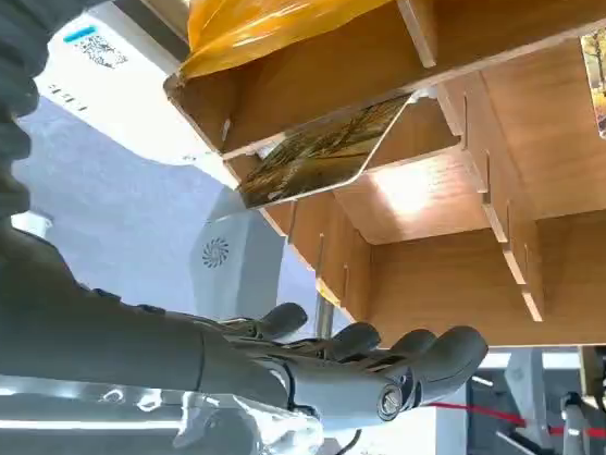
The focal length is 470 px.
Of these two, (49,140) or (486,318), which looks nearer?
(486,318)

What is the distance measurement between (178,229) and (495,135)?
8.650 feet

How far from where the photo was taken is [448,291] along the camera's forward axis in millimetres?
238

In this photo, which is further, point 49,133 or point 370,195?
point 49,133

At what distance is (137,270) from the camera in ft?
11.64

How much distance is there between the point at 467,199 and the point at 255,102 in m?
0.11

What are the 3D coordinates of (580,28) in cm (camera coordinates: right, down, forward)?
(7.1, -5.1, 11.4)

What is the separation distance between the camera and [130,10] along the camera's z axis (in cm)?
21.7

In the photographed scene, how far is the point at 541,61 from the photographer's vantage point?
0.551 ft

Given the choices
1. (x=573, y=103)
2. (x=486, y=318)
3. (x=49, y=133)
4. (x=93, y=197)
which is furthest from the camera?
(x=93, y=197)

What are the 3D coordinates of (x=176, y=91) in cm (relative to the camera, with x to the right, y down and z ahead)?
(-4.9, -5.3, 18.8)

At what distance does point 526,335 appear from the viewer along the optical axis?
0.20 metres

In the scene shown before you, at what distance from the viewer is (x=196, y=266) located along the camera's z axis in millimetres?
1397

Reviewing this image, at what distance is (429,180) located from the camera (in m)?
0.23

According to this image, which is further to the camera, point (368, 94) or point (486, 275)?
point (486, 275)

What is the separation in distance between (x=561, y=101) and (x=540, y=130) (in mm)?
15

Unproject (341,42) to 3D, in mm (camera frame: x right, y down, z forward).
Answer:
(14, -69, 175)

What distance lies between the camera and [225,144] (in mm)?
200

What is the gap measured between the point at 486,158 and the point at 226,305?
46.32 inches

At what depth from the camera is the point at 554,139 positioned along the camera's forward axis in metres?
0.19

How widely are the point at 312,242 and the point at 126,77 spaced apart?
12.3cm

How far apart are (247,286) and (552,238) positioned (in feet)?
3.79

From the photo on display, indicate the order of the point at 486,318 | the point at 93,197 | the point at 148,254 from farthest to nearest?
the point at 148,254
the point at 93,197
the point at 486,318
